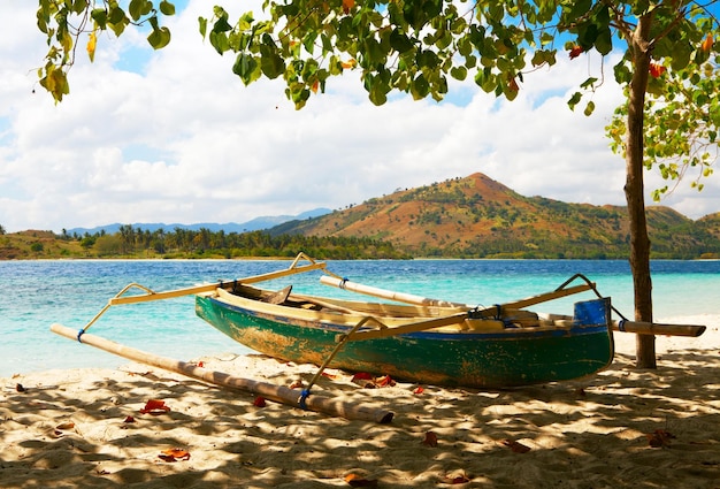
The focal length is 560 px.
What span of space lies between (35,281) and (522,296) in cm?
3049

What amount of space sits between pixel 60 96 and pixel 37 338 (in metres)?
10.4

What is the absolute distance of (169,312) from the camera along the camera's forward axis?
16.0m

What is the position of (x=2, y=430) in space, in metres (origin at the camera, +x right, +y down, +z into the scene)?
(-2.64, 1.38, 4.11)

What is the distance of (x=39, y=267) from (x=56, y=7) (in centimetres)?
6670

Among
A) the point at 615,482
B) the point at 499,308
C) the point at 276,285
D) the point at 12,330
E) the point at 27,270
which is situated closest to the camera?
the point at 615,482

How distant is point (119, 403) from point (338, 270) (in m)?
52.4

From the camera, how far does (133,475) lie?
10.5 ft

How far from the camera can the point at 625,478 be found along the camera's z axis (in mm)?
3160

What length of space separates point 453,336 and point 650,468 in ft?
7.20

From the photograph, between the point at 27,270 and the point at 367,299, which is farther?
the point at 27,270

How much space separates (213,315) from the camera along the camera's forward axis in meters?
7.80

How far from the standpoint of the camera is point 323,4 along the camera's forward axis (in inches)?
174

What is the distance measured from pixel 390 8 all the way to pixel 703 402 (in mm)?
4272

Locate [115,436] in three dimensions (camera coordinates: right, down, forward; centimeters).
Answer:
(-176, 138, 400)

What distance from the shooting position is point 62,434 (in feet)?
13.3

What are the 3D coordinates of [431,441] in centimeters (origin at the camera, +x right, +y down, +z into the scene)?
(49, 135, 383)

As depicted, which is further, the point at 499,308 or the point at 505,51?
the point at 499,308

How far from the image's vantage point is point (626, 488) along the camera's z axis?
3018mm

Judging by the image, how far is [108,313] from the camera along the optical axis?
53.8 feet

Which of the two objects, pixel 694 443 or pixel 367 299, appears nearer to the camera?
pixel 694 443

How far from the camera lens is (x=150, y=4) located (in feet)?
10.6

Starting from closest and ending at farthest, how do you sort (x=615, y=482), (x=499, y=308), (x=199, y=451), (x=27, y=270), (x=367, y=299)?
(x=615, y=482) < (x=199, y=451) < (x=499, y=308) < (x=367, y=299) < (x=27, y=270)
